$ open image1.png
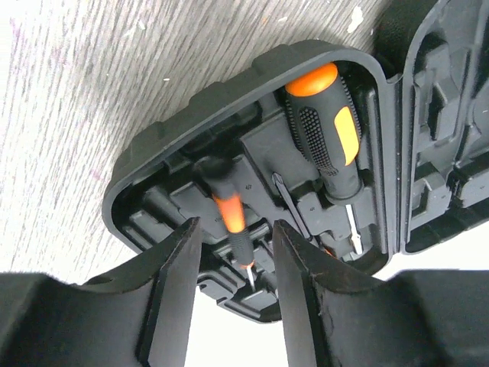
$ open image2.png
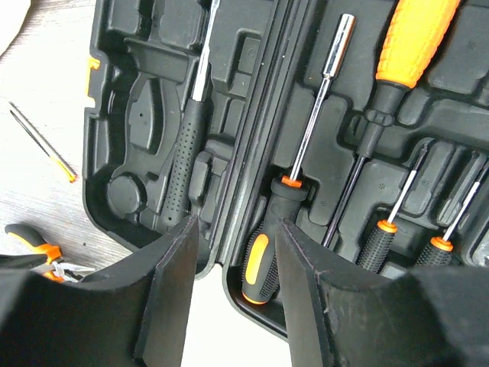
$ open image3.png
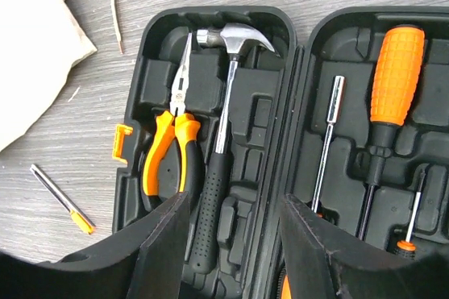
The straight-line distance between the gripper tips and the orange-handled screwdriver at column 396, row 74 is 13.7 centimeters.
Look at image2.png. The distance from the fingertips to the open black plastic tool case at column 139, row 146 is 13.8 centimeters.
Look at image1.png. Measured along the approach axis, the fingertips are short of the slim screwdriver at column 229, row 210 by 1.0 centimeters.
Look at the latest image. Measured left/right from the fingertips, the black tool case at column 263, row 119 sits 2.2 centimeters right.
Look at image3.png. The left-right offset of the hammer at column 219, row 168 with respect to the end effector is 1.4 centimeters left.
